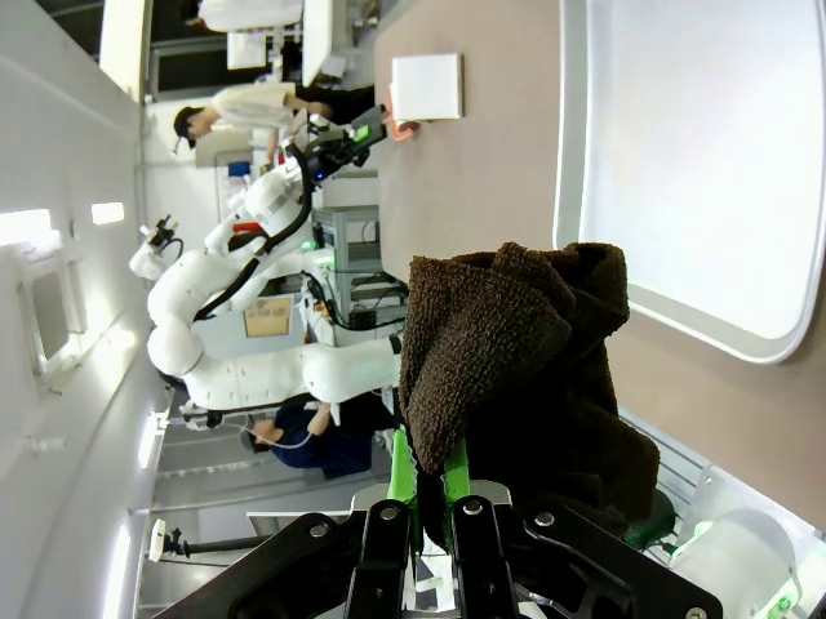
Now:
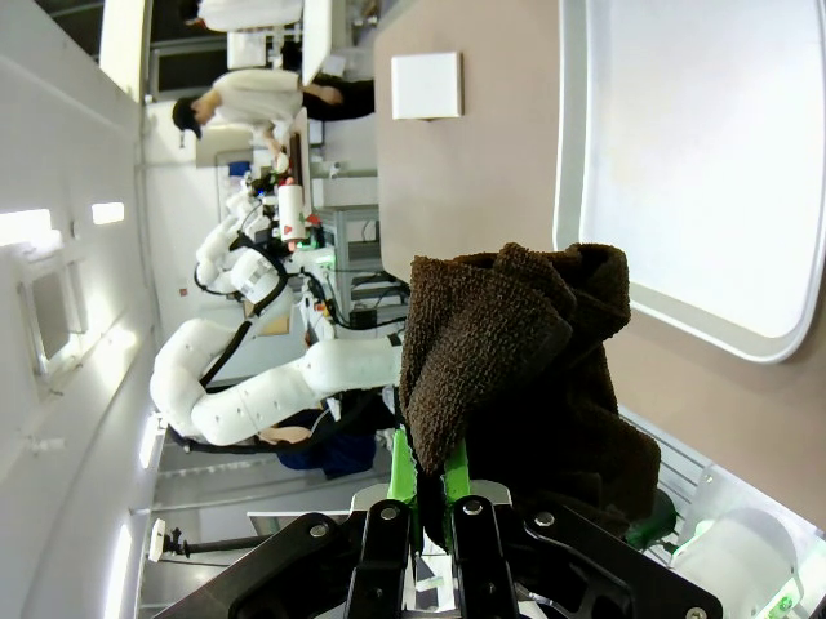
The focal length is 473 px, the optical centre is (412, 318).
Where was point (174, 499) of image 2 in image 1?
[174, 499]
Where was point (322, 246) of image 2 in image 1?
[321, 247]
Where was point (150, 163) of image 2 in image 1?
[150, 163]
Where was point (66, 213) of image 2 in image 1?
[66, 213]
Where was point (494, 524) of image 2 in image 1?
on the gripper
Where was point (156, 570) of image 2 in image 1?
[156, 570]
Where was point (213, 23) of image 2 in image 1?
[213, 24]
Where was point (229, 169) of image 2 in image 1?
[228, 170]
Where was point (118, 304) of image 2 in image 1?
[117, 304]
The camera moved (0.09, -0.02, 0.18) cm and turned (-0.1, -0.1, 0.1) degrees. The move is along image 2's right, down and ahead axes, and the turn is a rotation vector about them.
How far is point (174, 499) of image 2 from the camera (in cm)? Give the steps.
Match in image 1: (174, 499)
Lens distortion: too large to triangulate
Estimated depth ~ 389.3 cm
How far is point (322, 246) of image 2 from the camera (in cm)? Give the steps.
Match in image 1: (321, 247)
Lens distortion: small
With the camera's turn undone = (321, 247) rotated by (0.1, 0.1, -0.1) degrees = (322, 246)
Shift in x = 322 - 322 = 0 px, too small to triangulate
Estimated depth ~ 273.4 cm
